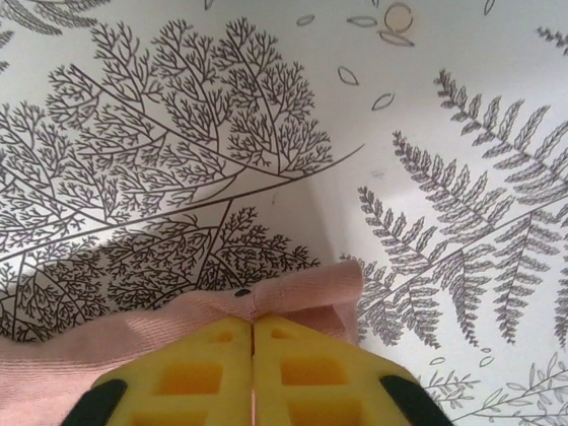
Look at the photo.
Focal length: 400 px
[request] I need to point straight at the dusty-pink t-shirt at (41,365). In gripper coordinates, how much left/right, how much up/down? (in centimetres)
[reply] It's 5.9 cm left and 2.2 cm down.
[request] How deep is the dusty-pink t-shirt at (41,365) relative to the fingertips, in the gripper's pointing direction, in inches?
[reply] Approximately 0.4 in.
